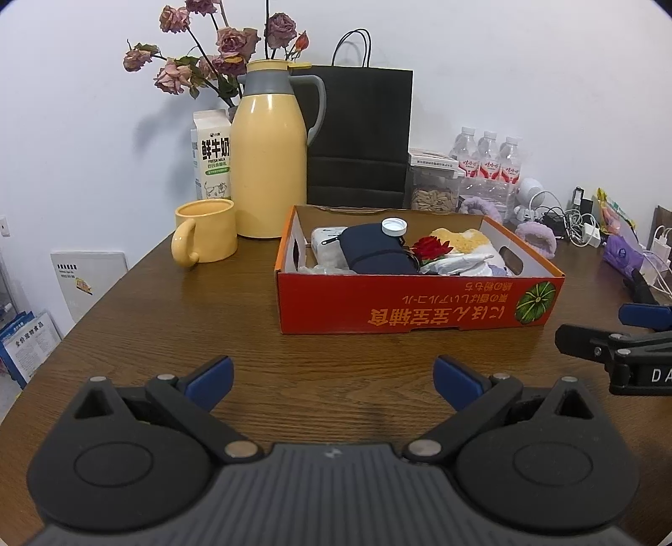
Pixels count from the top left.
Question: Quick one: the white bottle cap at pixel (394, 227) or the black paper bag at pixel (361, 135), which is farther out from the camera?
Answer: The black paper bag is the more distant one.

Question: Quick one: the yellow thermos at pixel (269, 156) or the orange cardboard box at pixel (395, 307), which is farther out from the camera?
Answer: The yellow thermos is the more distant one.

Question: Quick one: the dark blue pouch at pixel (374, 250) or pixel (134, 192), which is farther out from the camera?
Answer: Pixel (134, 192) is the more distant one.

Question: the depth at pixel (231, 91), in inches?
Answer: Around 21.0 inches.

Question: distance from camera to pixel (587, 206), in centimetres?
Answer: Somewhere near 66.6 centimetres.

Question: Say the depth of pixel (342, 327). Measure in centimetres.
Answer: Estimated at 30.6 centimetres.

